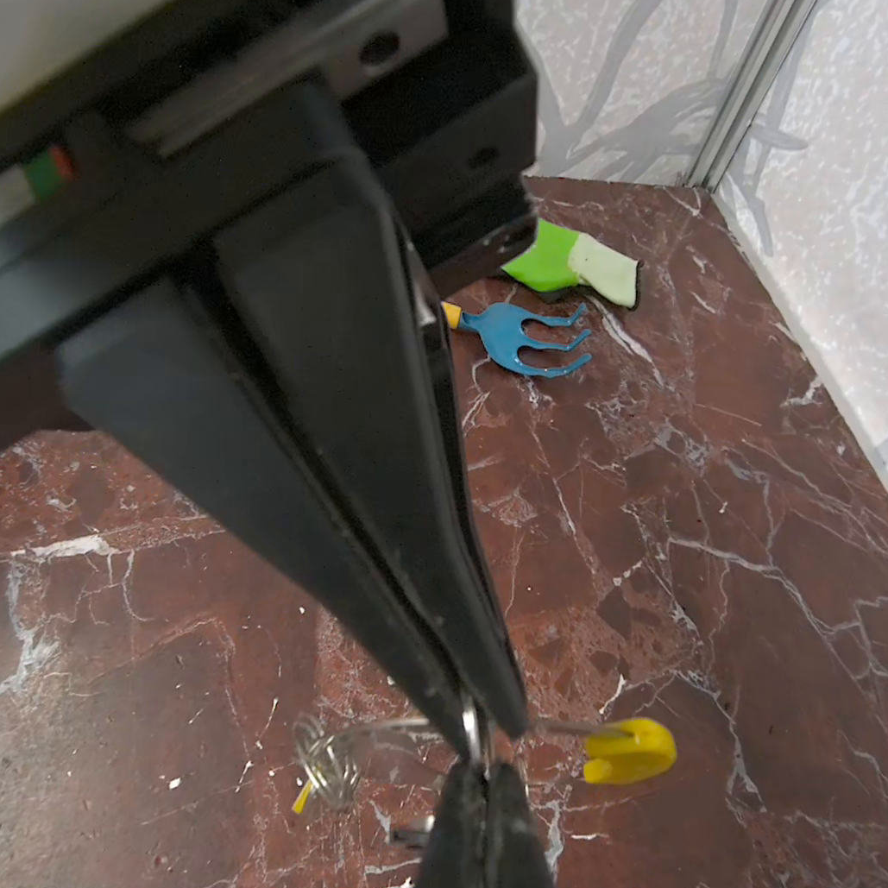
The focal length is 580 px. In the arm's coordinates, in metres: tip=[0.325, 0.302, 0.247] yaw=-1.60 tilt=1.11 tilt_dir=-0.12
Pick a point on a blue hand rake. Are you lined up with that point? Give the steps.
Blue hand rake: pixel (528, 342)
Going straight down, the gripper lands at: (376, 873)
Gap right in the image ≈ 0.093 m
Gap up in the image ≈ 0.347 m
Image right, in the arm's axes = (cos(yaw), sin(yaw)) = (cos(-1.60), sin(-1.60)) = (-0.029, -1.000)
Image up, in the arm's axes = (-sin(yaw), cos(yaw)) = (1.000, -0.029)
Move = gap right · image right + gap up · image up = 0.093 · (-0.029, -1.000) + 0.347 · (1.000, -0.029) = (0.344, -0.103) m
Target = tip + move = (0.325, 0.302) + (0.344, -0.103) = (0.669, 0.199) m
Length of the move = √(0.344² + (-0.103)²) = 0.359 m
Lined up (within 0.02 m)? 0.359 ≥ 0.02, so no
